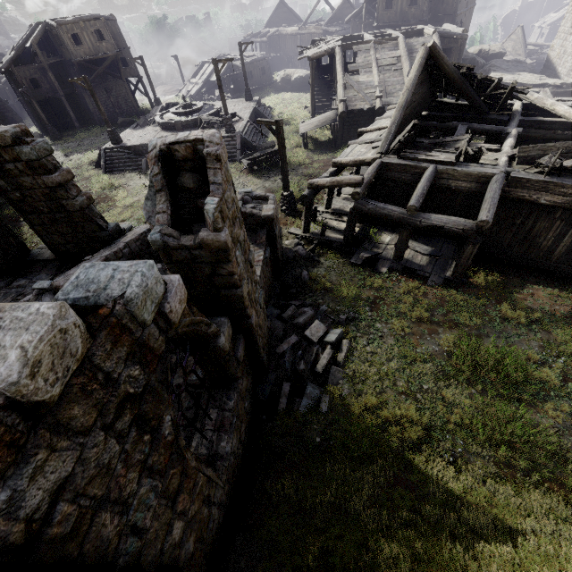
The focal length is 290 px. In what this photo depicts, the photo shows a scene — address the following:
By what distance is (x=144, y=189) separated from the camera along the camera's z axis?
20938 millimetres

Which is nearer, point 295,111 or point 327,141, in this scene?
point 327,141

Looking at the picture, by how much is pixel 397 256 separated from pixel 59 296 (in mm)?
11500

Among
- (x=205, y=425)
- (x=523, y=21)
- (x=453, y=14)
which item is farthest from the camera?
(x=523, y=21)

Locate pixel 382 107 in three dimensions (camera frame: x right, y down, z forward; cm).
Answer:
(670, -1243, 1994)

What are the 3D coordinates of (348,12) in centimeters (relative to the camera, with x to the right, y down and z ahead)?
(880, -3866, 4050)

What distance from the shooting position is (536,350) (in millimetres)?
8547

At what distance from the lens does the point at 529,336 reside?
28.9 ft

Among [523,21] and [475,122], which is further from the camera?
[523,21]

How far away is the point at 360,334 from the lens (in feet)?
30.6

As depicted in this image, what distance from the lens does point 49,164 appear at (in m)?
9.56

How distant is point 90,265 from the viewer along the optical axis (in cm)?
316

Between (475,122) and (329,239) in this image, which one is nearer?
(329,239)

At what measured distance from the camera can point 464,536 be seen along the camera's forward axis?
14.2 ft

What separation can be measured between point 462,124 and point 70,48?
124ft

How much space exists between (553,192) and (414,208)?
4.47 m

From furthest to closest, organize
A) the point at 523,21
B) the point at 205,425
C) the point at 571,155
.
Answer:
the point at 523,21, the point at 571,155, the point at 205,425

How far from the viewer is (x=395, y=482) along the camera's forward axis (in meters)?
5.68

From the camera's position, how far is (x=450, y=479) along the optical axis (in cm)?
582

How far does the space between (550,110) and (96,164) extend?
103ft

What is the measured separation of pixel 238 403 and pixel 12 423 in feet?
15.8

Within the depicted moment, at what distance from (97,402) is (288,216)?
14.8 metres

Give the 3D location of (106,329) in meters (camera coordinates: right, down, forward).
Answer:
(-1.56, 0.38, 2.49)
